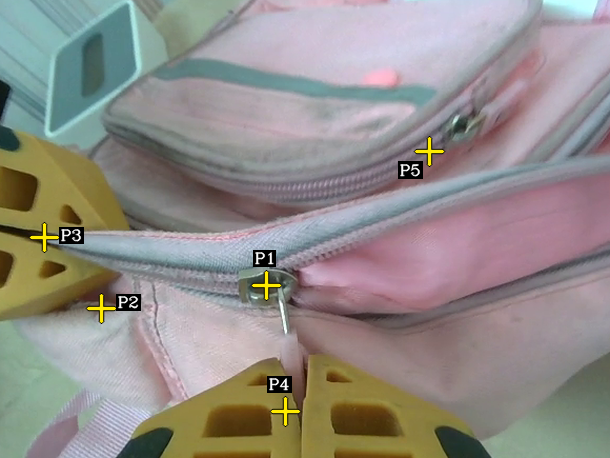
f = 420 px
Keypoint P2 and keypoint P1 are 59 millimetres apart.
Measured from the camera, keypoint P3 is 109 millimetres away.
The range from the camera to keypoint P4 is 68 millimetres.
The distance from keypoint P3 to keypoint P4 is 83 millimetres.
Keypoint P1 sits 86 millimetres from the camera.
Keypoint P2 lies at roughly 116 millimetres from the camera.
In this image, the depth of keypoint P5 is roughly 120 millimetres.
